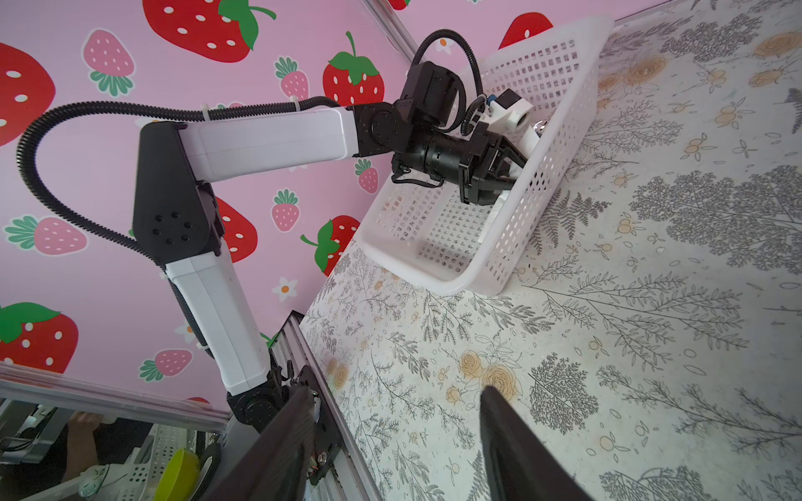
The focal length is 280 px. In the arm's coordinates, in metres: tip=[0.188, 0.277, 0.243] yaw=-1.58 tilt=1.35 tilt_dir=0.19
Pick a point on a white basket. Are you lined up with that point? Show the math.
White basket: pixel (419, 228)
Where the gripper would land if it went straight down: (593, 487)
Offset right in the picture ~ -0.123 m
Offset up in the picture ~ 0.361 m
Picture right, in the arm's axes = (cos(yaw), sin(yaw)) = (cos(-1.58), sin(-1.58)) = (-0.009, -1.000)
Picture up, in the arm's axes = (-sin(yaw), cos(yaw)) = (1.000, -0.009)
Move = offset right * picture right + offset up * picture up = -0.123 * (-0.009, -1.000) + 0.361 * (1.000, -0.009) = (0.362, 0.120) m
Target = tip + move = (0.188, 0.277) + (0.362, 0.120) = (0.550, 0.397) m
Distance to move = sqrt(0.362**2 + 0.120**2) = 0.381 m
Lined up (within 0.02 m)? 0.381 >= 0.02, so no
